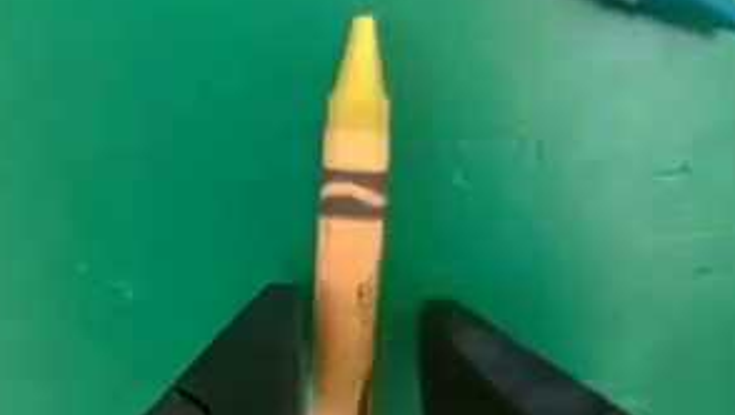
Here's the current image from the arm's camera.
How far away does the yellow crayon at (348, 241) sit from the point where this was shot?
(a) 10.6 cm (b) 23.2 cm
a
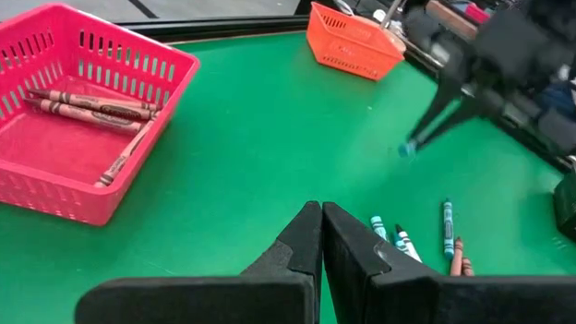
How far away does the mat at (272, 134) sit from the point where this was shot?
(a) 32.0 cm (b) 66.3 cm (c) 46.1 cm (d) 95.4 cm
a
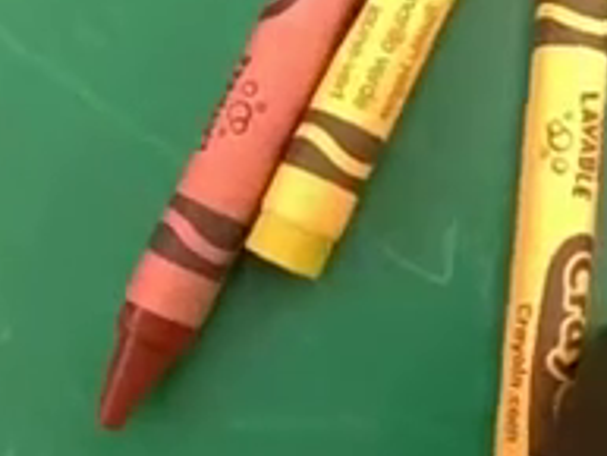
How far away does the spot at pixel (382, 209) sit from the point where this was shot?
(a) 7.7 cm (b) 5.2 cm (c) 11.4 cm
c
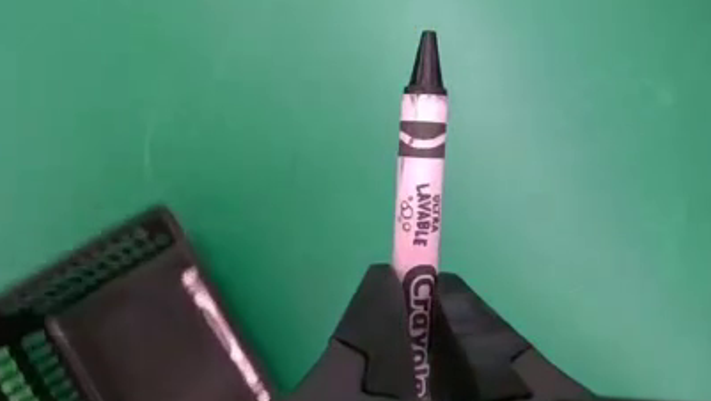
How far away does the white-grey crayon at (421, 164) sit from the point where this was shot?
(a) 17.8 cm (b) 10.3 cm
b
